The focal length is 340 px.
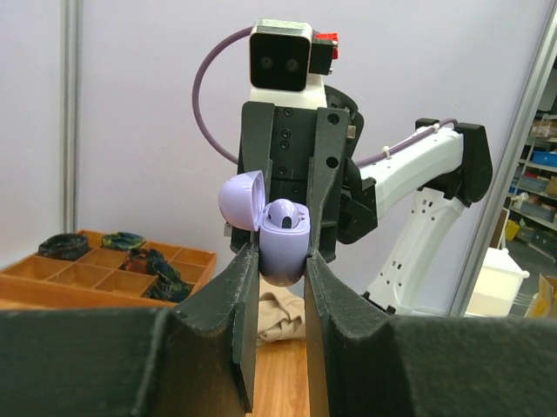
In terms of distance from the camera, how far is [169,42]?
77.9 centimetres

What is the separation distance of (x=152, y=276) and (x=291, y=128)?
0.528 metres

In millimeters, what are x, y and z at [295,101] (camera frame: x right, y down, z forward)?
(8, -81, 248)

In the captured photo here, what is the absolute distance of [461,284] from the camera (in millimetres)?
840

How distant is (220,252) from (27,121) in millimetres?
521

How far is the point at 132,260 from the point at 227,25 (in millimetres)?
555

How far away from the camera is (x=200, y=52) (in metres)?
0.778

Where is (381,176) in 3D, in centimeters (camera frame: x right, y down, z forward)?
(11.1, -4.0, 38.7)

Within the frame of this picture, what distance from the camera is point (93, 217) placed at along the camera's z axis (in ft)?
2.953

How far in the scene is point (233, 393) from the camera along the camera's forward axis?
76 millimetres

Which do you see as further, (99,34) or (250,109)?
(99,34)

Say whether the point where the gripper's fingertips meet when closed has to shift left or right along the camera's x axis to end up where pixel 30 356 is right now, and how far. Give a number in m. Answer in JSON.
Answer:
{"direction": "left", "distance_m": 0.023}

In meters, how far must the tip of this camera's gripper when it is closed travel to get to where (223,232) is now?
0.742

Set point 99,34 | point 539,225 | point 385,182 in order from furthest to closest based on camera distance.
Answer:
point 539,225, point 99,34, point 385,182

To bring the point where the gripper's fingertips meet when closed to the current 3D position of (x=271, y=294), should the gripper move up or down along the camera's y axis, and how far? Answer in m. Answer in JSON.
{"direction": "down", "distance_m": 0.147}

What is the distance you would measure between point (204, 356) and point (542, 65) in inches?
36.02

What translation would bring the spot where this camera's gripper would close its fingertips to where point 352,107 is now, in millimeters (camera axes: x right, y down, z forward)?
(64, -116, 168)

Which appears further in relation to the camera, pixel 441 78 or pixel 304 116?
pixel 441 78

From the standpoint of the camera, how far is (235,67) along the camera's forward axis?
2.556 feet

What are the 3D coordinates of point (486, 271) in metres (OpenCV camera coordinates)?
(0.938, 0.277, 1.555)

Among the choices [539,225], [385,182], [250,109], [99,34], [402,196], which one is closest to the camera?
[250,109]

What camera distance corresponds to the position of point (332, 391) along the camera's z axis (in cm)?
6.3

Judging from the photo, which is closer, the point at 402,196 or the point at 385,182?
the point at 385,182

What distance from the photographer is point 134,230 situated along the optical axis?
897mm

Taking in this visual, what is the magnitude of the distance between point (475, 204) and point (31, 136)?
1032mm

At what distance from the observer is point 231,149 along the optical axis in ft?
2.702

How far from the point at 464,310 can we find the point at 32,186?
108.2cm
